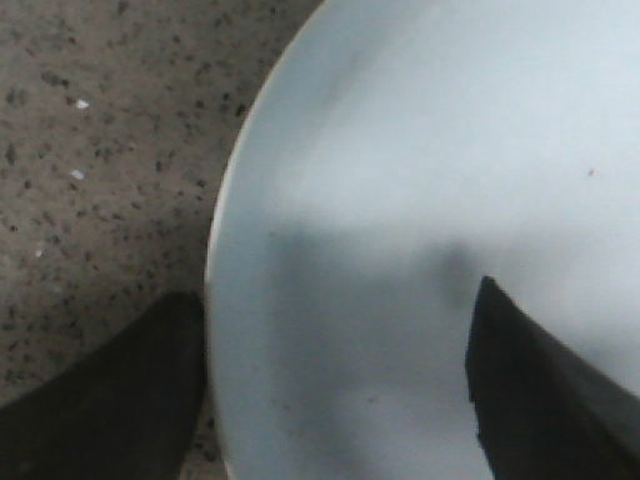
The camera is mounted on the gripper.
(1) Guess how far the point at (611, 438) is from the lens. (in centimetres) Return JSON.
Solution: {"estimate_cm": 7.4}
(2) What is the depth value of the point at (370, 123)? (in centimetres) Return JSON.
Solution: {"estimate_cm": 13.7}
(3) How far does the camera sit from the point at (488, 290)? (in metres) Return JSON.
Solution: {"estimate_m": 0.118}
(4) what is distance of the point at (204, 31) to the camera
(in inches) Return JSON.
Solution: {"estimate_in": 5.5}
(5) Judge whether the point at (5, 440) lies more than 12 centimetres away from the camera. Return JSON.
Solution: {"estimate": false}
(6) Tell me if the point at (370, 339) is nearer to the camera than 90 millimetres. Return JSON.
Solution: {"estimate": false}
